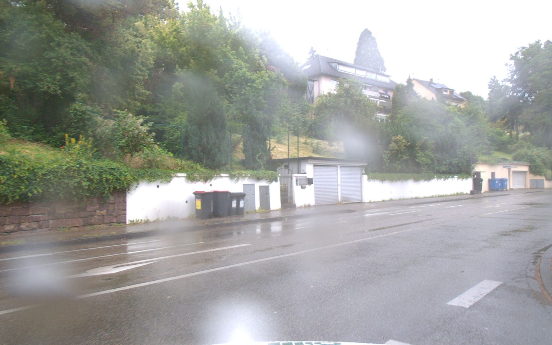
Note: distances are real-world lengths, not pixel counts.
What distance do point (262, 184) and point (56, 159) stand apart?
9683 millimetres

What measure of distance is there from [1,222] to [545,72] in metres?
80.1

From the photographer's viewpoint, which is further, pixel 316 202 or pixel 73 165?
pixel 316 202

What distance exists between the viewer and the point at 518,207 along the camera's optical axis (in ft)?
66.1

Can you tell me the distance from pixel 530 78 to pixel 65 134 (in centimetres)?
7589

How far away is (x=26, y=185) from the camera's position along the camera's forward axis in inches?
521

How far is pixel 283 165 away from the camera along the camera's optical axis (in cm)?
2612

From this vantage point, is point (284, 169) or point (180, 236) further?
point (284, 169)

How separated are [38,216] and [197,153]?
6977 millimetres

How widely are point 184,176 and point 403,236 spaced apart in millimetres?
9904

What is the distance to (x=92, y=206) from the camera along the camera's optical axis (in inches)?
594

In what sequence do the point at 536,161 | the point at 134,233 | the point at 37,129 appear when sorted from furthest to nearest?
the point at 536,161 → the point at 37,129 → the point at 134,233

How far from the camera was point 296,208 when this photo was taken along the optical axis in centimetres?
2358

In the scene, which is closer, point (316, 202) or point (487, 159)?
point (316, 202)

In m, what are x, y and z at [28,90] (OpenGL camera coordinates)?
(-10.04, 3.02, -18.51)

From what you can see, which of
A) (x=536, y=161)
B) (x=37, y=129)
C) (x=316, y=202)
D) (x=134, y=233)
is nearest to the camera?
(x=134, y=233)

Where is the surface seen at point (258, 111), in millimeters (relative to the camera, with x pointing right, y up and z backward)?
(-1088, 2686, -22323)

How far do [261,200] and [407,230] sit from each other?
10.5 m

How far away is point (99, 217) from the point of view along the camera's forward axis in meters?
15.3

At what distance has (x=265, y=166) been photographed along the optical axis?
2631 cm

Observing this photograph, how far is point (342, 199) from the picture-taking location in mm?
27291

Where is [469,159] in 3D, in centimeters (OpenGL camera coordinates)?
(1691, 89, -4153)

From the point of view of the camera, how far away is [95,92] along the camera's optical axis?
26.5m
